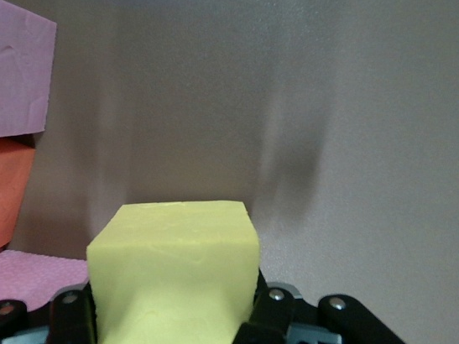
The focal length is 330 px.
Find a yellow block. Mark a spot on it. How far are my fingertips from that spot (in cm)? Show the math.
Where the fingertips would meet: pixel (182, 262), depth: about 16.4 cm
Yellow block: pixel (174, 266), depth: about 11.4 cm
Ahead = object depth - fingertip depth = 11.4 - 16.4 = -5.0 cm
Right of the fingertips: about 0.1 cm
Down from the fingertips: about -1.7 cm
Straight-line distance = sqrt(ahead^2 + right^2 + down^2) = sqrt((-5.0)^2 + 0.1^2 + (-1.7)^2) = 5.3 cm
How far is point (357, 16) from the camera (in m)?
0.160
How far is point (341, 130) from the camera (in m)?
0.166
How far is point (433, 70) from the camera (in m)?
0.159
